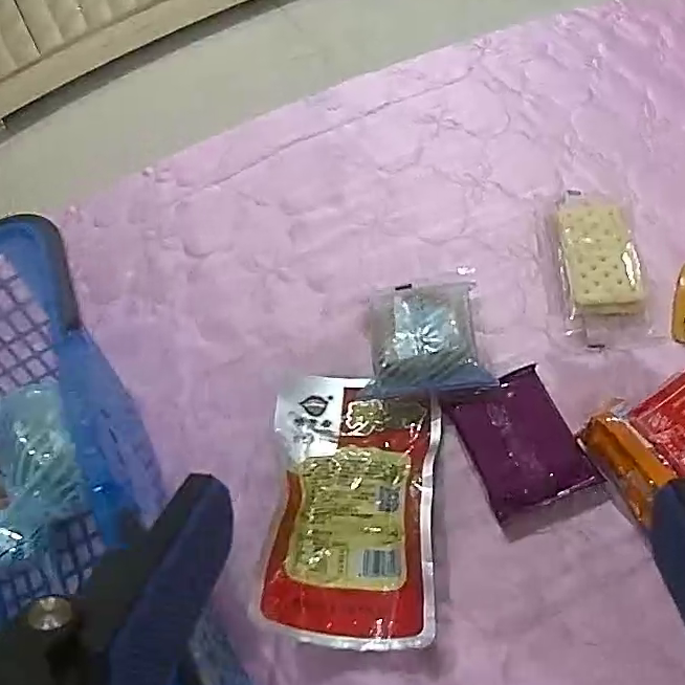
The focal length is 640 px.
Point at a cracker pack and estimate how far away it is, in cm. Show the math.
Position in the image: (600, 259)
Edge pixels: (556, 274), (639, 256)
Span in pixels = √((639 - 556)² + (274 - 256)²) = 85 px
Physical span ≈ 4.9 cm
Depth = focal length · physical span / span in pixels = 640 · 4.9 / 85 = 36.9 cm
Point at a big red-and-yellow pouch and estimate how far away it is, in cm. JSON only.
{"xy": [353, 511], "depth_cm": 28.5}
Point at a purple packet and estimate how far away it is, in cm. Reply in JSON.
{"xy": [521, 448], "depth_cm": 30.0}
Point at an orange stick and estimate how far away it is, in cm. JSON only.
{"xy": [622, 460], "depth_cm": 28.0}
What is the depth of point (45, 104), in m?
1.36
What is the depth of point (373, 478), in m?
0.30
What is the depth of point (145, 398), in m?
0.34
